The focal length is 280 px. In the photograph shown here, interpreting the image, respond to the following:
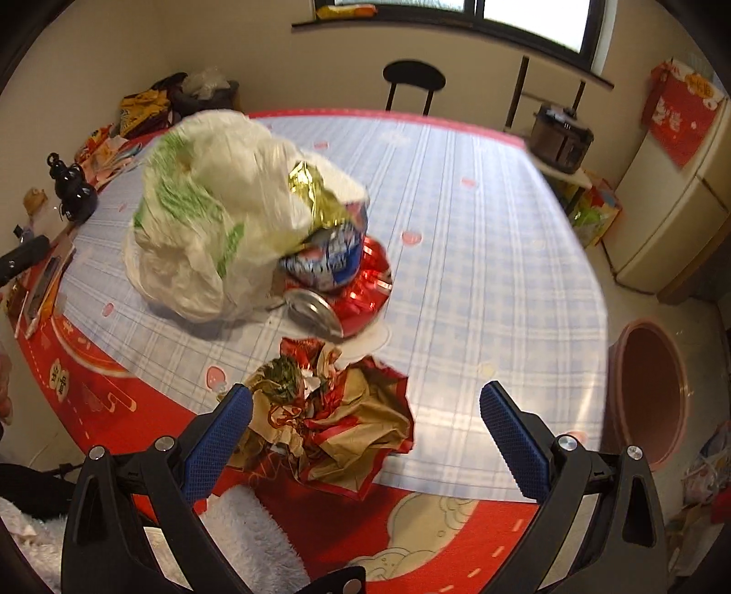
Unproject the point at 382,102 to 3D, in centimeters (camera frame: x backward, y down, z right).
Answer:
(-112.0, -98.5, 9.1)

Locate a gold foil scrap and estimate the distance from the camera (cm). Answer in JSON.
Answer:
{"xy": [310, 192], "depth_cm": 28.2}

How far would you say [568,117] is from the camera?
0.727 meters

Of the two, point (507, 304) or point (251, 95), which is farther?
point (251, 95)

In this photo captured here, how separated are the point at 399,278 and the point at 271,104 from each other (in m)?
1.406

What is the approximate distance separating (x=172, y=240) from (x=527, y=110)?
1.571 m

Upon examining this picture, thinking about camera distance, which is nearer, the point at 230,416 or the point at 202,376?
the point at 230,416

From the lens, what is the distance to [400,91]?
41.67 inches

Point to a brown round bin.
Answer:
(648, 392)

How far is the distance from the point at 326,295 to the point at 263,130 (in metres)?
0.155

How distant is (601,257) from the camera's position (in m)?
1.224

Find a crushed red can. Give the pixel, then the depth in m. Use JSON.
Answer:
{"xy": [346, 301], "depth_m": 0.250}

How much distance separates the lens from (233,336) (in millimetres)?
280

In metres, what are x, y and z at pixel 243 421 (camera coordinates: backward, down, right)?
(-0.099, 0.048, -0.049)

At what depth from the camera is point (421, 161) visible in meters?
0.416

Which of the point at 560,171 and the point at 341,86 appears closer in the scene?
the point at 560,171

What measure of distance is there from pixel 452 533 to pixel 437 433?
0.104m

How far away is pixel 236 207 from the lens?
21.2 centimetres

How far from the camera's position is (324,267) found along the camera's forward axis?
236mm

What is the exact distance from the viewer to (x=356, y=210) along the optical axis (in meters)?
0.265

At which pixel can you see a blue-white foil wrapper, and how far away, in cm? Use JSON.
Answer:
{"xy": [331, 260], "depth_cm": 23.7}
